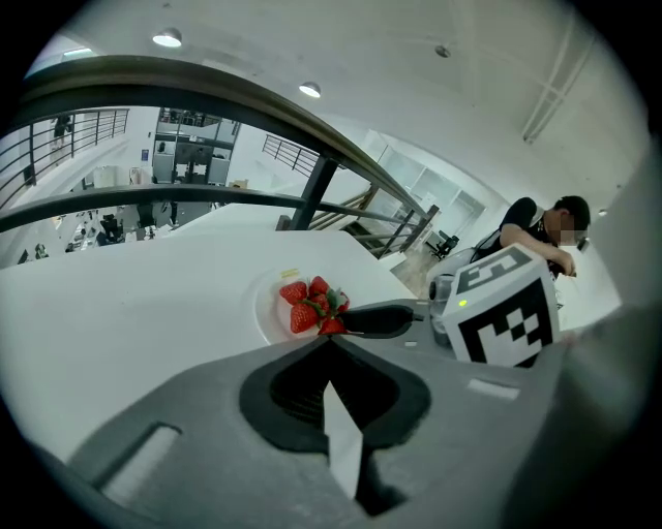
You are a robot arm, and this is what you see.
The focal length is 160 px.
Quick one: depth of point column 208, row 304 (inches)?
5.9 inches or so.
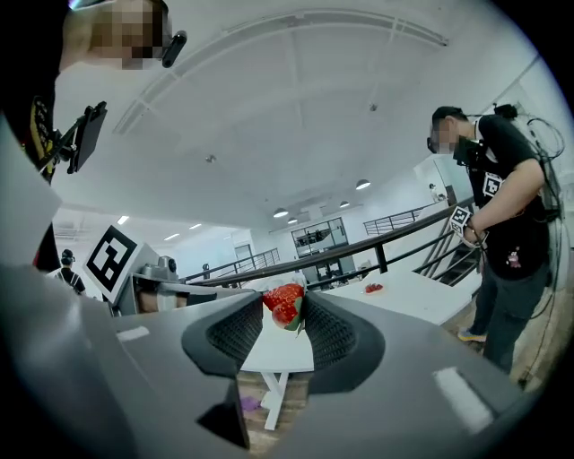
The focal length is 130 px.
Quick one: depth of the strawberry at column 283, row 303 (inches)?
3.5 inches or so.
